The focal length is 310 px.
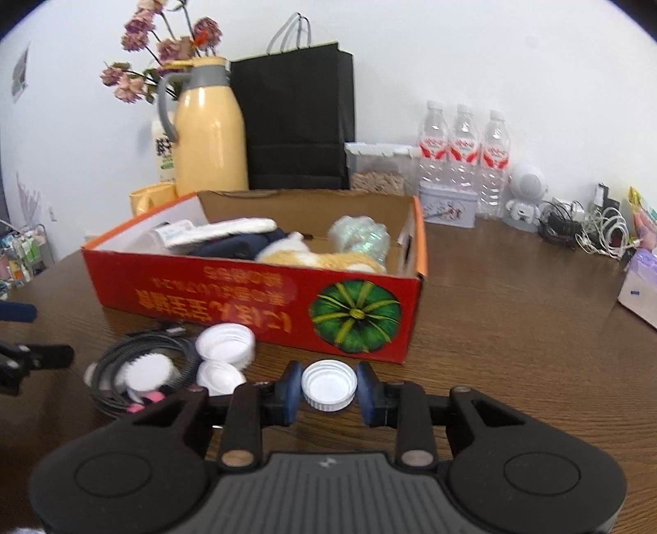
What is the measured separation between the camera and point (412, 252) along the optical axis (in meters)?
0.25

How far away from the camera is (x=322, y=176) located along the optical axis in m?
0.54

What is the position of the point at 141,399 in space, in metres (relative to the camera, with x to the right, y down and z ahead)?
(-0.110, 0.060, 0.148)

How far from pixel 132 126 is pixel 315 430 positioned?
1.05 meters

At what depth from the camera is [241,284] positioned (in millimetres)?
203

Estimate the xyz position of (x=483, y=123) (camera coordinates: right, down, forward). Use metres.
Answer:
(0.306, -0.342, 0.478)

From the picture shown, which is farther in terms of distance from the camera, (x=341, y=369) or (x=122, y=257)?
(x=122, y=257)

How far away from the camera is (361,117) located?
56.3 centimetres

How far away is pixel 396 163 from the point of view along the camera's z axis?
46.6 cm

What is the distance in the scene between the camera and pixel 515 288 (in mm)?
307

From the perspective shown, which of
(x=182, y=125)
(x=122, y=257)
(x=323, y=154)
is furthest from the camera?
(x=323, y=154)

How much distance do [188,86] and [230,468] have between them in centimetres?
57.0

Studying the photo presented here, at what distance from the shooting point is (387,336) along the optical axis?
0.20 meters

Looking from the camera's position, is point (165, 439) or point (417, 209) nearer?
point (165, 439)

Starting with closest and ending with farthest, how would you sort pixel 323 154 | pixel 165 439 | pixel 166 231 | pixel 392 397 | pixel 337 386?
pixel 165 439 < pixel 392 397 < pixel 337 386 < pixel 166 231 < pixel 323 154

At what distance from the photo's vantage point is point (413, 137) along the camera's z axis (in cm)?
55.4

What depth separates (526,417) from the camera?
0.07 meters

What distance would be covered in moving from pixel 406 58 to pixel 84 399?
72.2 centimetres

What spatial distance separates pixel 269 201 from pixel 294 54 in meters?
0.32

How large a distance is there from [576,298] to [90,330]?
0.55m

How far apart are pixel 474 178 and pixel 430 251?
0.814 feet

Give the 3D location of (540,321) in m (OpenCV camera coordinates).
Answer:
(0.209, 0.025, 0.250)

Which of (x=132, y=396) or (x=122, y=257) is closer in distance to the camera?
(x=132, y=396)
